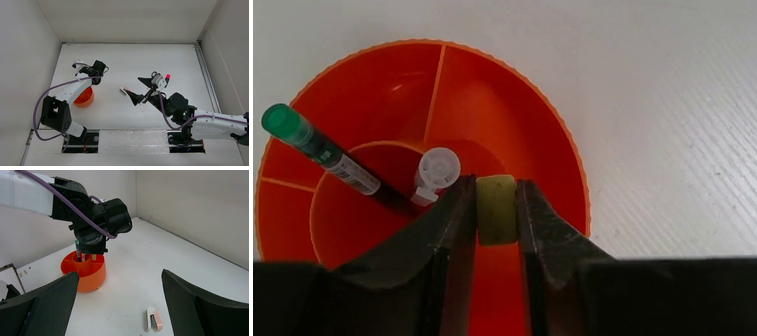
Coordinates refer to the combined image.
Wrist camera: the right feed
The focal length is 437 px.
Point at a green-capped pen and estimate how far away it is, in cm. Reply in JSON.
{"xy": [291, 121], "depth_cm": 11.9}
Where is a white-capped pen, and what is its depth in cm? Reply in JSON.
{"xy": [438, 168], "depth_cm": 14.4}
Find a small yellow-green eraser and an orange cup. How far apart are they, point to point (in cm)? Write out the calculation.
Small yellow-green eraser: pixel (495, 215), depth: about 14.1 cm
Orange cup: pixel (522, 103), depth: about 18.9 cm
Gap across the image: about 4.1 cm
Depth gap = 18.9 - 14.1 = 4.8 cm
Straight-line distance = sqrt(gap across the image^2 + depth gap^2) = sqrt(4.1^2 + 4.8^2) = 6.3 cm
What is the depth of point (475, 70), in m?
0.186
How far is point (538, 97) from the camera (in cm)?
17.6
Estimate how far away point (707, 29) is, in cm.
25.2
